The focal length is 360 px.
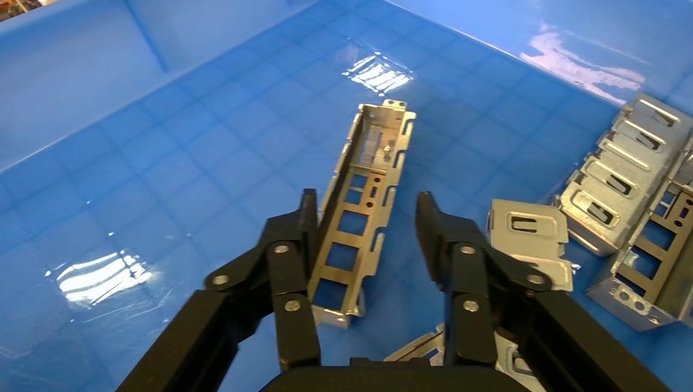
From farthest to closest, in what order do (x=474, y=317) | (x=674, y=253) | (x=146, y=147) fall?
(x=146, y=147), (x=674, y=253), (x=474, y=317)

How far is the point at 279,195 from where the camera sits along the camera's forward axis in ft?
0.847

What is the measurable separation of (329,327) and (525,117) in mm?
226

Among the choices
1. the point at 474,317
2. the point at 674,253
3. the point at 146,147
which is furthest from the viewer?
the point at 146,147

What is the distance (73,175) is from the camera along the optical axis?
0.277 metres

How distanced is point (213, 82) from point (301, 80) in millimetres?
82

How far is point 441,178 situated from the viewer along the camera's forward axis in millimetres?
265

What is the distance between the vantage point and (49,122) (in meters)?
0.282

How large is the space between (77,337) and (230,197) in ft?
0.409

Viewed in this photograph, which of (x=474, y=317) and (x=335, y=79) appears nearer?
(x=474, y=317)

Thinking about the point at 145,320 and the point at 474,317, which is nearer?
the point at 474,317

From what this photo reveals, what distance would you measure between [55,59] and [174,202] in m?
0.137

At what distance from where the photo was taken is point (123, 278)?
0.231 meters

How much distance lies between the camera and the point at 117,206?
0.261 meters

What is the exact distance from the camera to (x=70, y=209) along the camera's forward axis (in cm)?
26.1

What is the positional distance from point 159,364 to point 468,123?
10.76 inches

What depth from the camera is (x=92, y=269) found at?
0.772 ft

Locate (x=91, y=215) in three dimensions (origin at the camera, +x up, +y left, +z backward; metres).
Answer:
(-0.011, 0.186, -0.257)

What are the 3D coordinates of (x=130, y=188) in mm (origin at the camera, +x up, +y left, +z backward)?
(9, 165, -268)

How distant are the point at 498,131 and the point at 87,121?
0.345 m

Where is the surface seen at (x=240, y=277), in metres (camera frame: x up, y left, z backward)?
(-0.024, 0.033, -0.110)

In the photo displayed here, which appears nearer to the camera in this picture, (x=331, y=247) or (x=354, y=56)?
(x=331, y=247)

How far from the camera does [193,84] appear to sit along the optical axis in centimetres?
32.6
